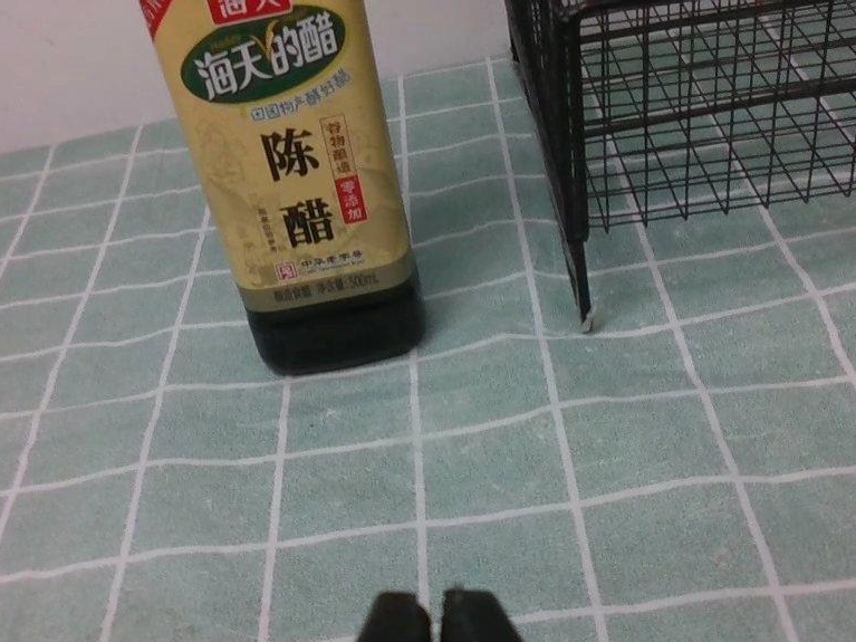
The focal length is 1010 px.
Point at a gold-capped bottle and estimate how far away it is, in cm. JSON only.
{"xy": [301, 190], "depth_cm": 35.3}
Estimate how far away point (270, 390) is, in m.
0.415
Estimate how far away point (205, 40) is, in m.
0.312
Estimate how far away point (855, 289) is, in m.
0.398
